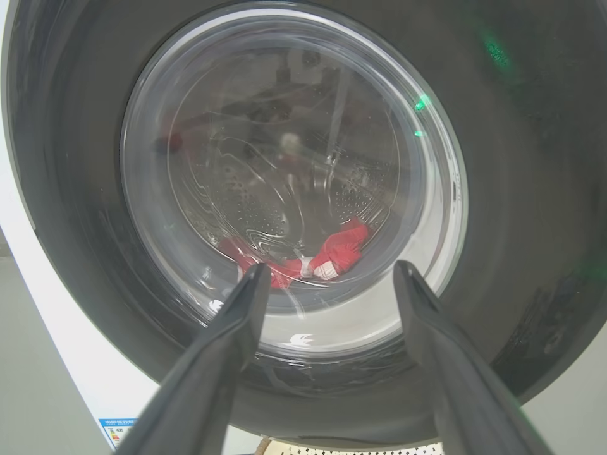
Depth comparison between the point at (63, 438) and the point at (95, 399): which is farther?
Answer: The point at (63, 438) is further.
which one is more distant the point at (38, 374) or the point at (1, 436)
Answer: The point at (38, 374).
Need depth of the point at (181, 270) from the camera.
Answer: Approximately 376 mm.
